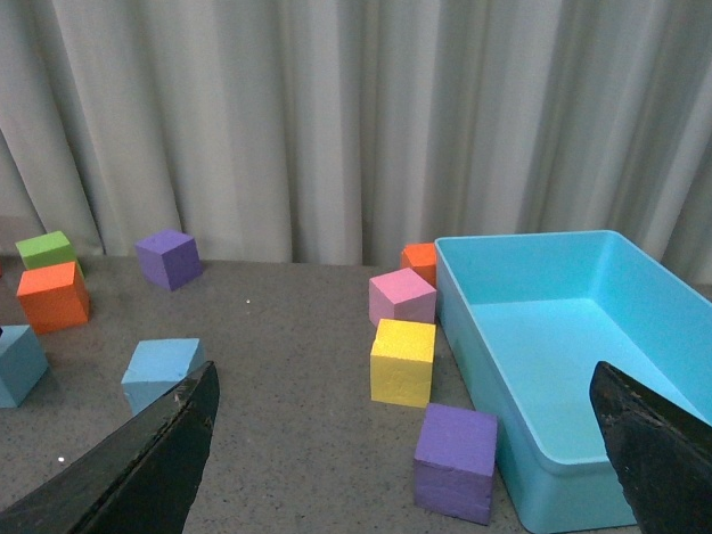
**Question:** Distance from the spot at pixel x=431, y=117 to the spot at pixel x=198, y=422? (in cm) Leave out the unit.
**Answer:** 58.1

**Question:** Distance from the spot at pixel x=574, y=129 to the spot at pixel x=564, y=307? (in cm) Leave out the unit.
**Answer:** 25.5

**Question:** Distance from the spot at pixel x=88, y=381 to the spot at pixel x=101, y=200? (in cm) Leave out the unit.
**Answer:** 32.0

**Question:** Work out how far the spot at pixel x=198, y=422 is from the camera's viewpoint. (in cm) Leave out the unit.
**Answer:** 8.8

**Question:** Estimate the camera's range to the spot at pixel x=431, y=117. (in cm) Leave out the unit.
**Answer:** 60.5

**Question:** Verify: the spot at pixel x=88, y=381 has smaller depth from the camera than the spot at pixel x=508, y=114.
**Answer:** Yep

**Question:** Is it the spot at pixel x=564, y=307 or the spot at pixel x=101, y=200 that's closer to the camera?
**Answer:** spot at pixel x=564, y=307

